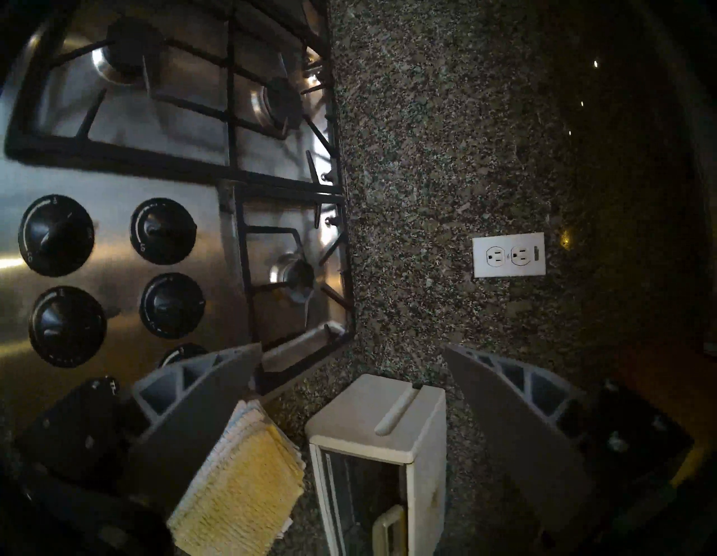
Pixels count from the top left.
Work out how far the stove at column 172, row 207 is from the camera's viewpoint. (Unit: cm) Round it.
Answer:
26cm
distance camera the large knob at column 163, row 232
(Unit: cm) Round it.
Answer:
25cm
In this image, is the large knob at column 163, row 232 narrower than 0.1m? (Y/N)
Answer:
Y
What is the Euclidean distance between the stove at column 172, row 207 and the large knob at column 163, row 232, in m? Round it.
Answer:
0.03m
